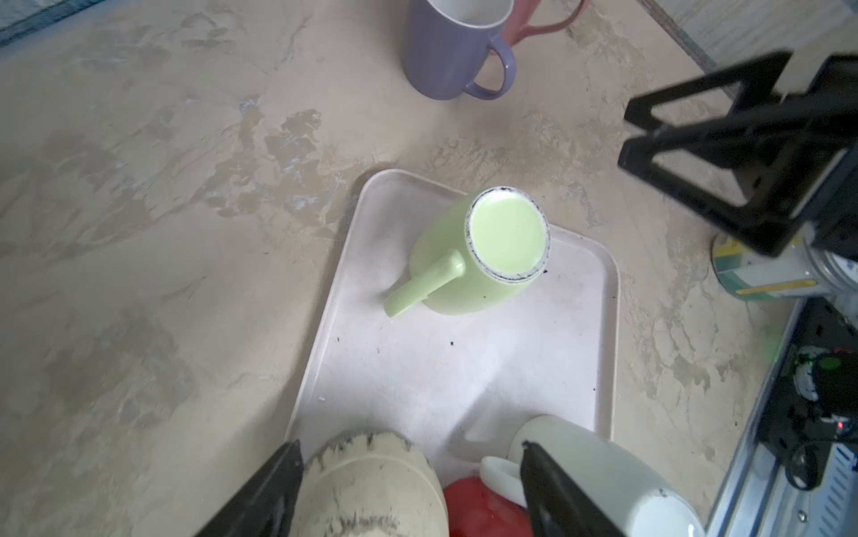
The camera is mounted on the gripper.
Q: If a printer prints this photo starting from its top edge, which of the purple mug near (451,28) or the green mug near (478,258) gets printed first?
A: The purple mug.
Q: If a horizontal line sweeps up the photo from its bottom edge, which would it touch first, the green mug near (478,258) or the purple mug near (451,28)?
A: The green mug.
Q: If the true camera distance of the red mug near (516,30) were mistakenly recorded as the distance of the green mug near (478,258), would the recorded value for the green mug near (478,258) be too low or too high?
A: Too high.
